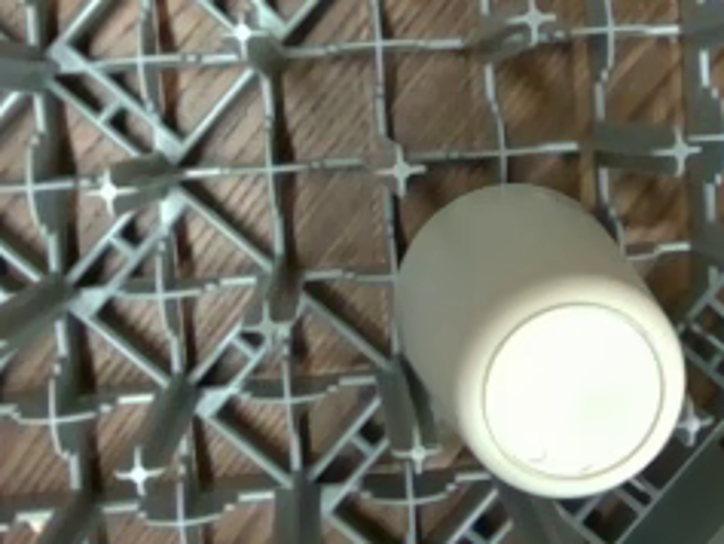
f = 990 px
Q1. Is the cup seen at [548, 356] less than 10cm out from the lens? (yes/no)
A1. No.

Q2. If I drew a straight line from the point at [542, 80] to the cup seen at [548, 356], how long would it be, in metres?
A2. 0.135

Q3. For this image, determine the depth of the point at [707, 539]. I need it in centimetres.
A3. 32.2

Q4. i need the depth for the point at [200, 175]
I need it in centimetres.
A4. 33.5

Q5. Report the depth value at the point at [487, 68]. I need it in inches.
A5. 13.3

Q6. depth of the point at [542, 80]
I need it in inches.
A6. 13.5

